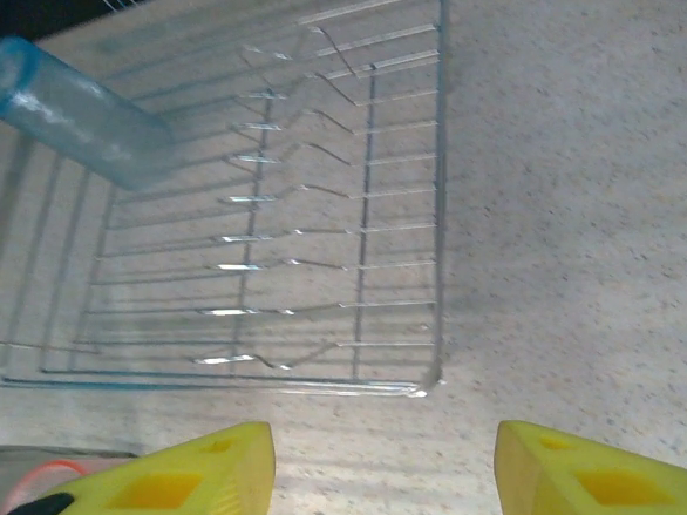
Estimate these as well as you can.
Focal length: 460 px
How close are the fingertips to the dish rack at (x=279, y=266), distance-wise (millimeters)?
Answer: 337 millimeters.
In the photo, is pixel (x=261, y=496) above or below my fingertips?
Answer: Below.
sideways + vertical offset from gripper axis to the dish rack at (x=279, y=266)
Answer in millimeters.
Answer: Left: 91 millimeters and down: 105 millimeters.
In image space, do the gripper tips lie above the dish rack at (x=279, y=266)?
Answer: No.
